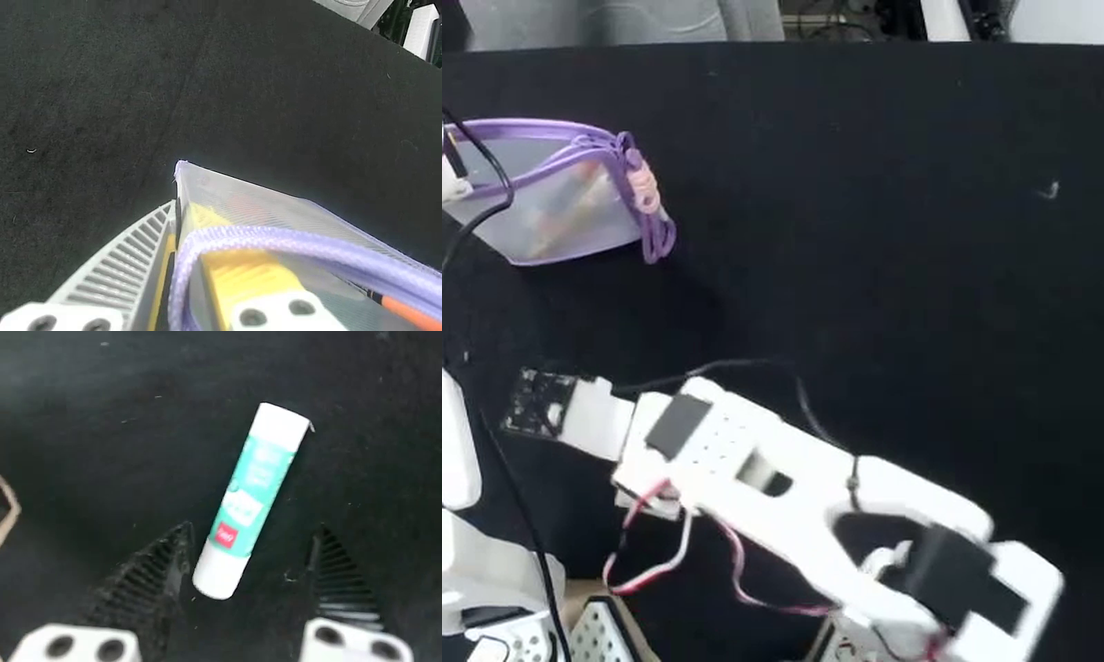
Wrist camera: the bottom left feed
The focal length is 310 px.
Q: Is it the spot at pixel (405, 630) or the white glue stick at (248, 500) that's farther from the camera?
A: the spot at pixel (405, 630)
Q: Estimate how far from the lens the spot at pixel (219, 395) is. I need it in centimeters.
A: ~13 centimeters
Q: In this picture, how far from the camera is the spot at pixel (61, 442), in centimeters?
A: ~14 centimeters
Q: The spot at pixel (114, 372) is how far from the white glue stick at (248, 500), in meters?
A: ~0.08 meters
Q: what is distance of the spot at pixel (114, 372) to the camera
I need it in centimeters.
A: ~13 centimeters
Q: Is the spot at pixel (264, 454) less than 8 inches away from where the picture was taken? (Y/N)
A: Y
